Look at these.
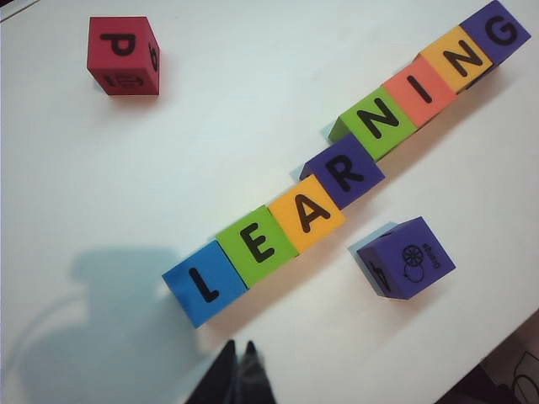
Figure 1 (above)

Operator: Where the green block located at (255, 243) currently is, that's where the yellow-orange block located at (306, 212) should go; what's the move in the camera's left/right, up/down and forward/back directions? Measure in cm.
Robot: 4.1cm left; 2.5cm down; 0.8cm back
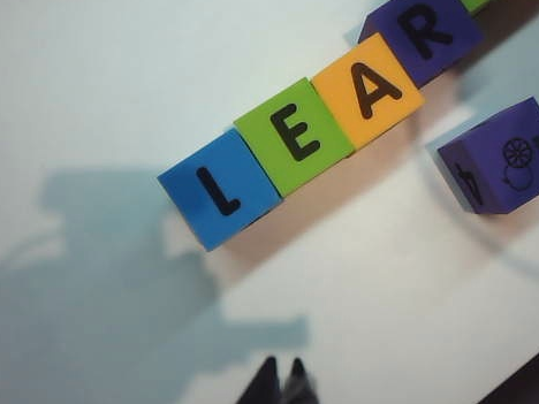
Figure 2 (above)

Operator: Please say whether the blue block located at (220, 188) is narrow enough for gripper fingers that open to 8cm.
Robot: yes
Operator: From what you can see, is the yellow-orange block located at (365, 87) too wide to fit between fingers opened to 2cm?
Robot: yes
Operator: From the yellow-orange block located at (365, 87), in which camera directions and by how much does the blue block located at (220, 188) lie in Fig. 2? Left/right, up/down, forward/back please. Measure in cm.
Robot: 8.0cm left; 5.6cm down; 0.9cm back
